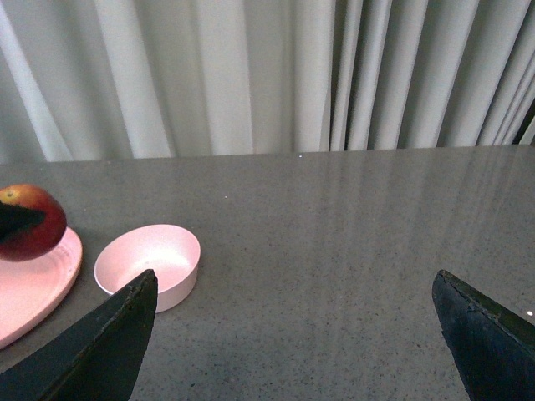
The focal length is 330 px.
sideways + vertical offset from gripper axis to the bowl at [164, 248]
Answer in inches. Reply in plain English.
The in-plane displacement from the gripper axis to the bowl at [164, 248] amounts to 5.7 inches to the left and 7.9 inches down.
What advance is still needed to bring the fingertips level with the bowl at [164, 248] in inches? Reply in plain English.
Estimated 10.8 inches.
